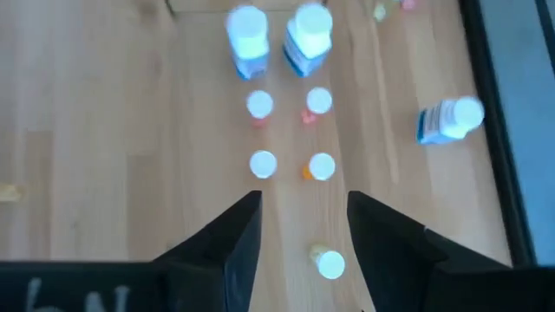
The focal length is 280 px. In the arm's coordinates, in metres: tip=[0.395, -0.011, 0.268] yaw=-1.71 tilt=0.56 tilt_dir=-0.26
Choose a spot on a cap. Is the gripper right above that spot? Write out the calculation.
Cap: at (263, 163)
Where the gripper would land: (271, 207)
Gap right in the picture ≈ -0.012 m
Gap up in the picture ≈ 0.043 m
Picture right, in the arm's axes = (cos(yaw), sin(yaw)) = (cos(-1.71), sin(-1.71)) = (-0.139, -0.990)
Picture up, in the arm's axes = (-sin(yaw), cos(yaw)) = (0.990, -0.139)
Move = gap right × picture right + gap up × picture up = -0.012 × (-0.139, -0.990) + 0.043 × (0.990, -0.139) = (0.044, 0.006) m
Goal = tip + move = (0.395, -0.011) + (0.044, 0.006) = (0.439, -0.005) m
Distance to move = √(0.044² + 0.006²) = 0.044 m
Lined up (within 0.02 m)? 0.044 ≥ 0.02, so no
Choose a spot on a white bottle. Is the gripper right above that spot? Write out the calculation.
White bottle: at (307, 46)
Where the gripper would land: (271, 207)
Gap right in the picture ≈ 0.033 m
Gap up in the picture ≈ 0.169 m
Picture right, in the arm's axes = (cos(yaw), sin(yaw)) = (cos(-1.71), sin(-1.71)) = (-0.139, -0.990)
Picture up, in the arm's axes = (-sin(yaw), cos(yaw)) = (0.990, -0.139)
Move = gap right × picture right + gap up × picture up = 0.033 × (-0.139, -0.990) + 0.169 × (0.990, -0.139) = (0.163, -0.056) m
Goal = tip + move = (0.395, -0.011) + (0.163, -0.056) = (0.558, -0.067) m
Distance to move = √(0.163² + (-0.056)²) = 0.172 m
Lined up (within 0.02 m)? 0.172 ≥ 0.02, so no
